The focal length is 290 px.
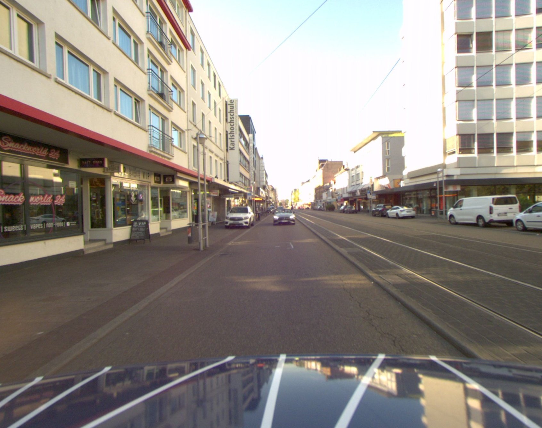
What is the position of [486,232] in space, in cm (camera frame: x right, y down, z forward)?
(1209, 104, 1583)

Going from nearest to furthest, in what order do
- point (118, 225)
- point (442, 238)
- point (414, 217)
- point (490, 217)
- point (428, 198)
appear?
point (442, 238) → point (118, 225) → point (490, 217) → point (414, 217) → point (428, 198)

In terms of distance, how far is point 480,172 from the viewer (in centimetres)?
2675

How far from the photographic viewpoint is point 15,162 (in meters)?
7.47

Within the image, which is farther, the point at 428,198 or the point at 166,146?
the point at 428,198

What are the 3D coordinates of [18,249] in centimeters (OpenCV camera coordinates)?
(-620, 87, 749)

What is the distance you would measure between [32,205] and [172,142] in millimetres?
11184

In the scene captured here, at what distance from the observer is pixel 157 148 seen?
14948 mm

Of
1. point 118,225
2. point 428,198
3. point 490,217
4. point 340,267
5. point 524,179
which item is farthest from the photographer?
point 428,198

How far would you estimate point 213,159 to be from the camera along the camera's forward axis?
92.4 ft

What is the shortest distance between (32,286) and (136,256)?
144 inches

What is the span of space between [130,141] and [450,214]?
2115 cm

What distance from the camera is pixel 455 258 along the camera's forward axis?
8025mm

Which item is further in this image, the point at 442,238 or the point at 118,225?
the point at 118,225

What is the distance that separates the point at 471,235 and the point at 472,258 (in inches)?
318

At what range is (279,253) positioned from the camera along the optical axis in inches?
409

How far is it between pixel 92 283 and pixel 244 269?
3564mm

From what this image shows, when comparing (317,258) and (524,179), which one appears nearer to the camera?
(317,258)

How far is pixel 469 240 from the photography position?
12.0m

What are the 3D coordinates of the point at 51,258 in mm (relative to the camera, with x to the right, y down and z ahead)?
(-6211, 1266, 8609)

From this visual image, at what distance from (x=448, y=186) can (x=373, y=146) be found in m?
27.6

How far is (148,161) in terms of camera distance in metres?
11.0

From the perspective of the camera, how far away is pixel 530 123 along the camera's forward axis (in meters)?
26.0
